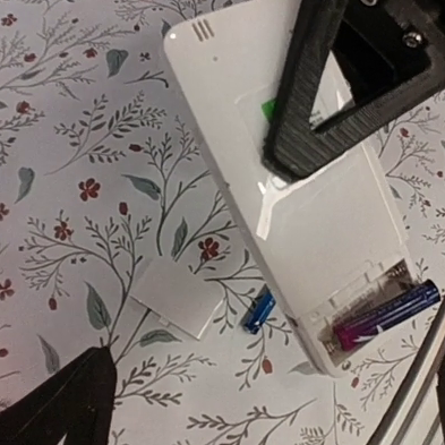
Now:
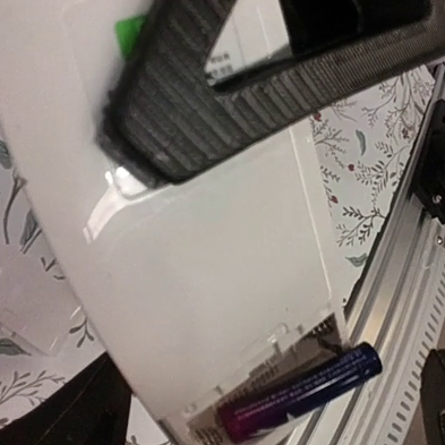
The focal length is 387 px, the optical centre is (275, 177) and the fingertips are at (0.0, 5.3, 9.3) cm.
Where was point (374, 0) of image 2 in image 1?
[400, 60]
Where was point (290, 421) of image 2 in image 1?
[380, 333]
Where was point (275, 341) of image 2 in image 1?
[365, 272]
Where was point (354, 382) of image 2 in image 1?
[423, 304]
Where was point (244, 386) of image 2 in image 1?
[349, 313]
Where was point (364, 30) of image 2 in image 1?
[397, 79]
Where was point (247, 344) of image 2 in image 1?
[347, 272]
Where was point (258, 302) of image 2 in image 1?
[353, 247]
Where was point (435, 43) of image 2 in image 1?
[438, 81]
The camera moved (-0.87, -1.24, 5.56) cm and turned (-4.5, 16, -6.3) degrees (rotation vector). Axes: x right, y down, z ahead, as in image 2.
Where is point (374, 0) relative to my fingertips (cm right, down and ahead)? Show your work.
Same point in image 1: (400, 60)
Lens distortion: noticeable, but triangulation still works here
Corrected for the turn = (400, 60) rotated by (4.5, -16, 6.3) degrees = (303, 41)
Parallax in x = 303 - 374 = -71 px
Pixels from centre = 303 - 275 = 28 px
Depth = (focal length * move right - pixels from centre * move ahead) / parallax = (387 * (-0.87) - 28 * 5.56) / (-71) = (-336.69 - 155.68) / (-71) = -492.37 / (-71) = 6.9 cm
Right of the camera: about 2.0 cm
Down from the camera: about -3.5 cm
Offset = (right, down, depth) - fingertips = (2.0, -3.5, 6.9) - (0.0, 5.3, 9.3) = (2.0, -8.8, -2.4) cm
If I closed now, would that point be between the fingertips? no
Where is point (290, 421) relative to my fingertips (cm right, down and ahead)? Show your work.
Same point in image 1: (380, 333)
Lens distortion: too large to triangulate
Estimated depth: about 8.2 cm
Right of the camera: about 0.4 cm
Down from the camera: about 6.0 cm
Offset = (right, down, depth) - fingertips = (0.4, 6.0, 8.2) - (0.0, 5.3, 9.3) = (0.4, 0.7, -1.1) cm
If I closed now, would that point be between the fingertips? yes
